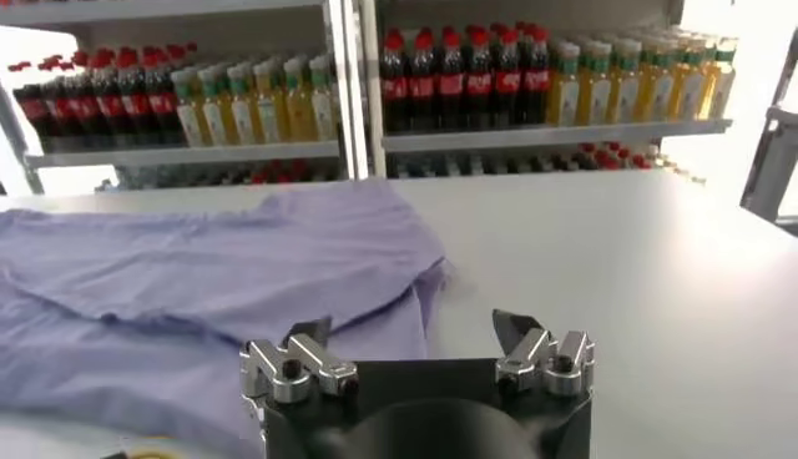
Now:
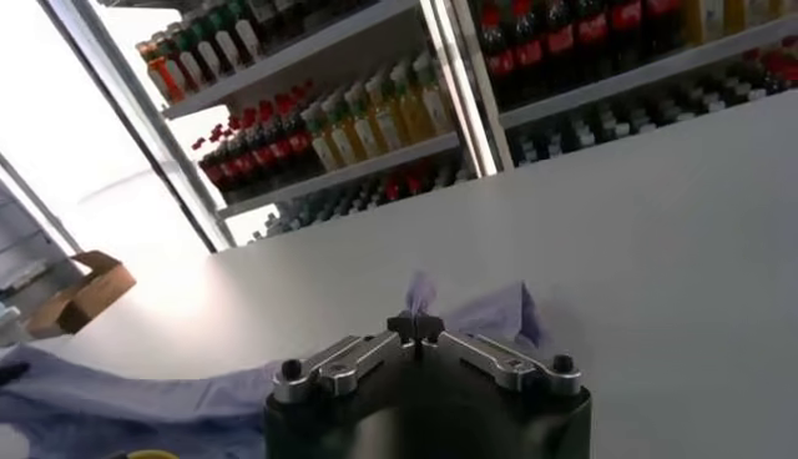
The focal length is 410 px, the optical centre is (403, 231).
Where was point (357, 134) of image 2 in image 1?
[233, 114]
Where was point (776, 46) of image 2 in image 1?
[605, 147]
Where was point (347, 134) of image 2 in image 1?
[221, 111]
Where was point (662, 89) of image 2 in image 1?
[523, 155]
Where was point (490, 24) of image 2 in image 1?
[392, 49]
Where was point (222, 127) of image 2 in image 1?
[61, 59]
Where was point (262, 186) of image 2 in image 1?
[101, 141]
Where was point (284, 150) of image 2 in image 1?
[141, 108]
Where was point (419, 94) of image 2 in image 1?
[309, 93]
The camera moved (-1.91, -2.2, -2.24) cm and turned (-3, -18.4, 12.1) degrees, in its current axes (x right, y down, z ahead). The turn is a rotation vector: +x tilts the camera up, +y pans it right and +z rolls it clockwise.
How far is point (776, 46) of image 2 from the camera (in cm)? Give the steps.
Same point in image 1: (605, 147)
Lens distortion: small
With the camera's turn undone = (605, 147) rotated by (3, 18.4, -12.1) degrees = (778, 32)
Shift in y = 32 - 46 = -14 px
Pixels from centre = 32 - 231 = -199 px
Depth = (focal length * move down - pixels from centre * move ahead) / shift = (410 * (-2.2) - (-199) * (-2.24)) / (-14) = (-902 - 445.76) / (-14) = -1347.76 / (-14) = 96.3 cm
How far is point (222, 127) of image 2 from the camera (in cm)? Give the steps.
Same point in image 1: (61, 59)
Lens distortion: small
With the camera's turn undone = (61, 59) rotated by (3, 18.4, -12.1) degrees = (214, 119)
Shift in x = 214 - 222 = -8 px, too small to triangulate
Depth by eye ≈ 142.8 cm
